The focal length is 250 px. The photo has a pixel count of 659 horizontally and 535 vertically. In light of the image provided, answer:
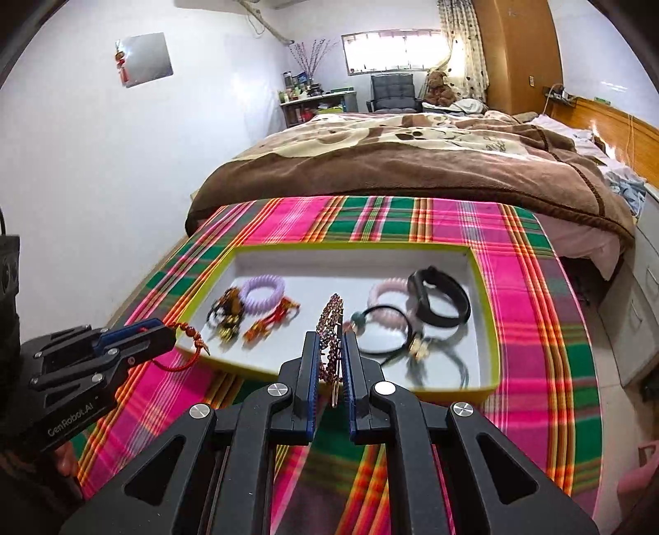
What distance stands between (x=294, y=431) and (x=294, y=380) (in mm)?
24

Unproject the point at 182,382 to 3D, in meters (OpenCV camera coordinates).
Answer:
(-0.141, 0.104, 0.203)

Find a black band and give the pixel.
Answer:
(440, 296)

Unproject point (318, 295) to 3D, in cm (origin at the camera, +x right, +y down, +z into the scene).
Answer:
(-0.9, 2.0, 25.8)

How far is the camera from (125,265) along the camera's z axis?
108.9cm

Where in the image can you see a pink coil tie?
[386, 292]

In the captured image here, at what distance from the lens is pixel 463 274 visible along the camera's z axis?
23.2cm

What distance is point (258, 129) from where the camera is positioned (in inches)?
78.53

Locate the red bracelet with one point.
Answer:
(191, 342)

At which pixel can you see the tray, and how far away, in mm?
(453, 393), 133 mm

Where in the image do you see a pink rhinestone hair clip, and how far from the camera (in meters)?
(332, 322), 0.134 meters

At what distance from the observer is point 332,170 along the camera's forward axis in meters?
0.73

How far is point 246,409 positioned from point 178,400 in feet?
0.60

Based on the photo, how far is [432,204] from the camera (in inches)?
14.15

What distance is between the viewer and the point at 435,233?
30.2 cm

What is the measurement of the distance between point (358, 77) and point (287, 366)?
3.08 meters

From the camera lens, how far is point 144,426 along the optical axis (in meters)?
0.17

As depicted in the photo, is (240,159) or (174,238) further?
(174,238)

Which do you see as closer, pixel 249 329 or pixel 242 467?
pixel 242 467

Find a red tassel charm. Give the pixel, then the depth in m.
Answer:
(271, 318), 0.238 m

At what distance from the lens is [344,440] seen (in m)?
0.15

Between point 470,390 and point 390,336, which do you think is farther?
point 390,336

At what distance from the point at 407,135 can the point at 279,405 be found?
1.06 m
